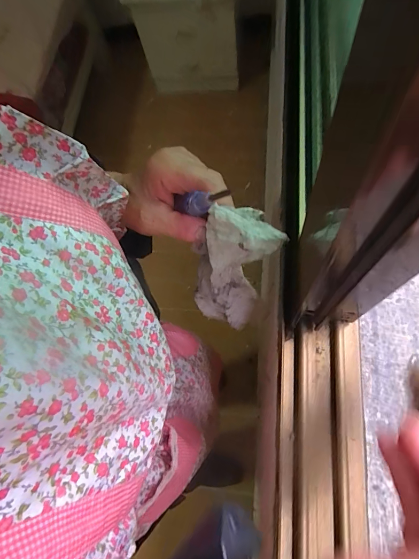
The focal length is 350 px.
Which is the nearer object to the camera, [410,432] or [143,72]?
[410,432]

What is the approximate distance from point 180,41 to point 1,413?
1608 mm

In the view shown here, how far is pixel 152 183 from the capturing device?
0.274 m

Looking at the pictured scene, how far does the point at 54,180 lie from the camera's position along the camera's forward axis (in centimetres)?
21.2

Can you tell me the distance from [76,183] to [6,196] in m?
0.050

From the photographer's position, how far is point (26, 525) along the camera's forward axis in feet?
0.539

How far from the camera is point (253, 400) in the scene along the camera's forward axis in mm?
1147

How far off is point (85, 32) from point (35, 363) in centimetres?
180.9

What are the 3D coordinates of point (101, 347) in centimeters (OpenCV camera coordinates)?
(-6.3, 4.0, 20.3)

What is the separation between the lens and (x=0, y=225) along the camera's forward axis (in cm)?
18.9

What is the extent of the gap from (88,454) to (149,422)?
0.054 metres

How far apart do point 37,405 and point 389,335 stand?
29.0cm

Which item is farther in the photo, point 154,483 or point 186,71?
point 186,71

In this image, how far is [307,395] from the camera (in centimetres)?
30.1

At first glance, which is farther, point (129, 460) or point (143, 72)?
point (143, 72)

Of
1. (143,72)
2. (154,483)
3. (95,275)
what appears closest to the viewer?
(95,275)

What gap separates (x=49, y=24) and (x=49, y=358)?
1.683 metres

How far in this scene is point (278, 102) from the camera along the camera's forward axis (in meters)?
1.671

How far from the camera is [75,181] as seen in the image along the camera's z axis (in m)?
0.228

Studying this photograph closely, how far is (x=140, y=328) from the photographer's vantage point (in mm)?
252

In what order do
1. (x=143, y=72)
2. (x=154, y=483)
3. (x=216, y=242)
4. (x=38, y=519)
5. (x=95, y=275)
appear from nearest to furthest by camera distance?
(x=38, y=519) → (x=95, y=275) → (x=216, y=242) → (x=154, y=483) → (x=143, y=72)

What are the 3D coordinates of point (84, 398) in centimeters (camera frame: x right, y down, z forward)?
(-6.3, 6.0, 17.4)

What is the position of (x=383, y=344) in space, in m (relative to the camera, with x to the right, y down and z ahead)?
(0.158, 0.059, 0.314)
